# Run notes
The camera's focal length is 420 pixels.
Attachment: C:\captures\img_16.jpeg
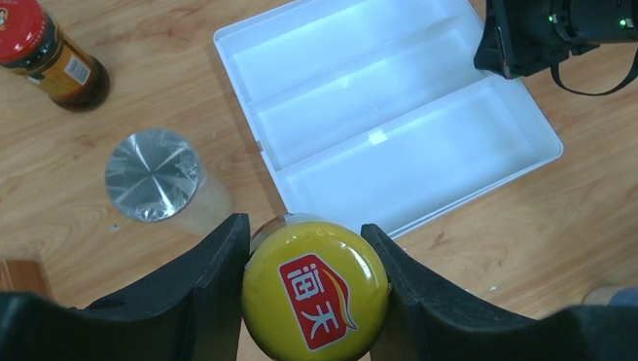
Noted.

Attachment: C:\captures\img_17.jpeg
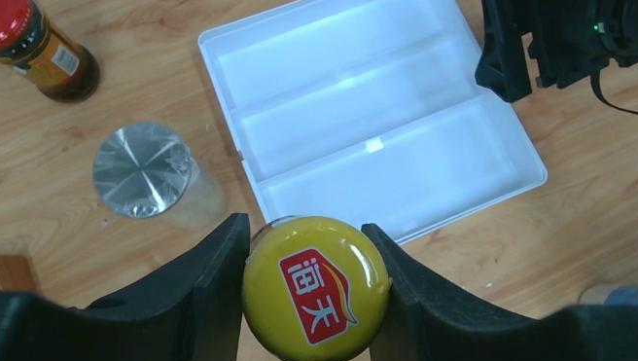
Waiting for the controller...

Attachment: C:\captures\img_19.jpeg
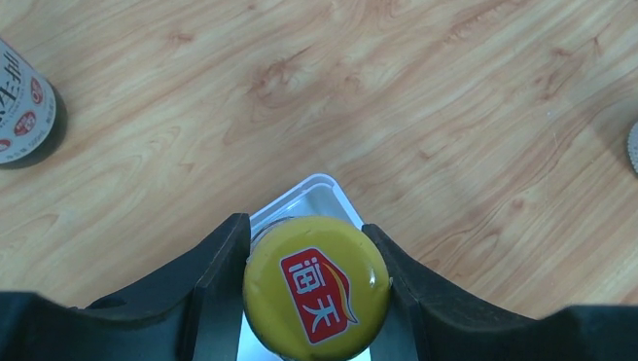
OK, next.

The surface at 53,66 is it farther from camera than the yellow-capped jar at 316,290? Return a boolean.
True
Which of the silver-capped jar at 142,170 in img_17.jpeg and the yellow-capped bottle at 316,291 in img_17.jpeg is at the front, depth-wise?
The yellow-capped bottle.
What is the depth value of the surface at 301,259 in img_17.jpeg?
9.4 cm.
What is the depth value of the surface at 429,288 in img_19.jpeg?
8.8 cm.
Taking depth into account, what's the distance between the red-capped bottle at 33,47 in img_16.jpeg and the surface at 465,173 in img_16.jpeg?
42.8 cm.
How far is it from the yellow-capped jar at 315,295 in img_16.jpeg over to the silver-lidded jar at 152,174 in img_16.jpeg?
23.6 cm.
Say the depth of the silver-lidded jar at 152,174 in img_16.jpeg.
29.6 cm.
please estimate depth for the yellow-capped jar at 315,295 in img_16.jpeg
9.4 cm.
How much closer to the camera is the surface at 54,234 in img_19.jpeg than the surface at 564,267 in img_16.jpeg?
18.1 cm.
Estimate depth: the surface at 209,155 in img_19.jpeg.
28.4 cm.
